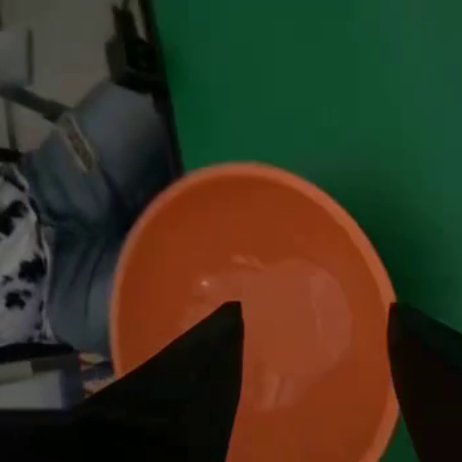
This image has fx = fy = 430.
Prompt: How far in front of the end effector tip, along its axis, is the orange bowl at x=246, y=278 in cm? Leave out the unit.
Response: 22.3

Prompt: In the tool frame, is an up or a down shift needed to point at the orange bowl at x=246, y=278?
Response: down

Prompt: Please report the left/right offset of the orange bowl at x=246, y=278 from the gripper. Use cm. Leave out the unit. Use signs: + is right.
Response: -3.4

